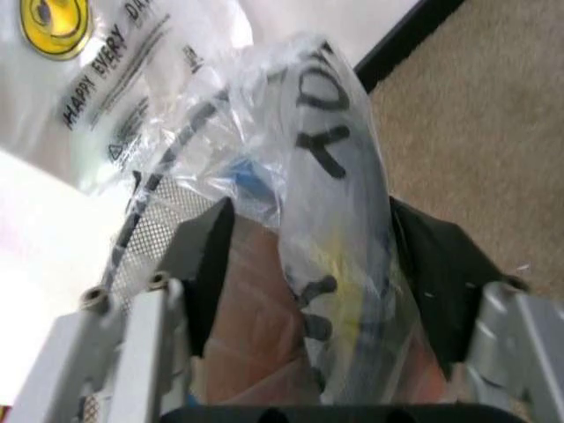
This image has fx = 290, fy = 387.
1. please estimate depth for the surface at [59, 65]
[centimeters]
33.8 centimeters
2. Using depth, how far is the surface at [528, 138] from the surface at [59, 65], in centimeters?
56.0 centimeters
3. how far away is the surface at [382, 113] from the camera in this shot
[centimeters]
45.5 centimeters
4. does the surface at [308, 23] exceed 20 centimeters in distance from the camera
yes
